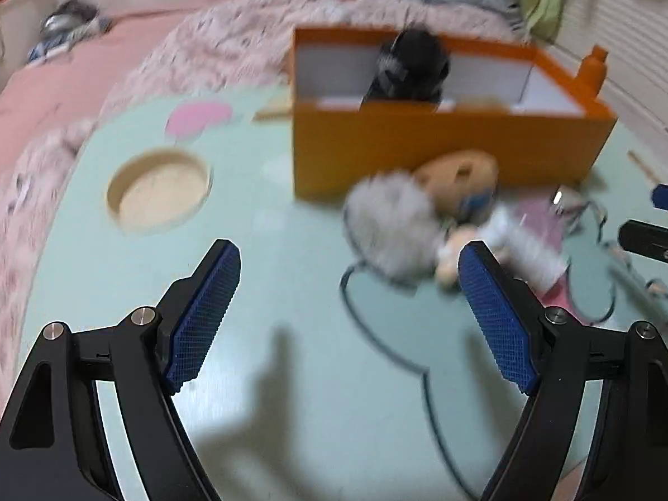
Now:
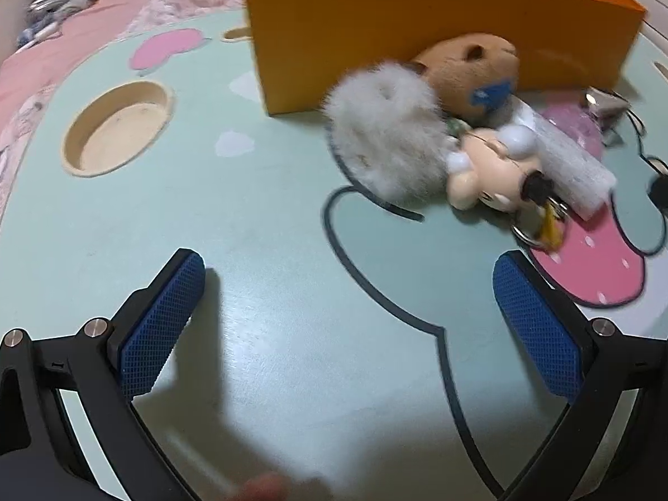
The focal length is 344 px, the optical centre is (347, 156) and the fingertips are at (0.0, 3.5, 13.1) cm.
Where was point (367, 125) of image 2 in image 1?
[379, 224]
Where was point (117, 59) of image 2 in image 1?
[153, 119]
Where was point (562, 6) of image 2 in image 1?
[540, 125]
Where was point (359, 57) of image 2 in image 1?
[377, 164]
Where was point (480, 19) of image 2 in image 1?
[473, 139]
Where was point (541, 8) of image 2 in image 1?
[523, 128]
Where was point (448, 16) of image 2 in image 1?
[447, 137]
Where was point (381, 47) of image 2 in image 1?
[394, 157]
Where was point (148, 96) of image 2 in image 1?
[183, 162]
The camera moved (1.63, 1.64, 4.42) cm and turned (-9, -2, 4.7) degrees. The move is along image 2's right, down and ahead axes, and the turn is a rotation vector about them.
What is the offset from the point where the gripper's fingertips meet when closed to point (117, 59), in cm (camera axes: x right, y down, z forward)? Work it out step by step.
In image 1: (153, 119)
Lens distortion: too large to triangulate
Estimated depth ≈ 21.9 cm
Right of the camera ≈ -18.1 cm
Down from the camera ≈ -7.7 cm
From the fingertips = (right, down, depth) − fingertips = (-18.1, -7.7, 21.9) − (0.0, 3.5, 13.1) = (-18.1, -11.2, 8.8) cm
Would closing now pinch that exact spot? no
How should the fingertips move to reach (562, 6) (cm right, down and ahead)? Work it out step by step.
In image 1: (540, 125)
Lens distortion: too large to triangulate
Estimated depth ≈ 13.8 cm
Right of the camera ≈ 11.0 cm
Down from the camera ≈ -7.7 cm
From the fingertips = (right, down, depth) − fingertips = (11.0, -7.7, 13.8) − (0.0, 3.5, 13.1) = (11.0, -11.2, 0.7) cm
Would closing now pinch that exact spot? no
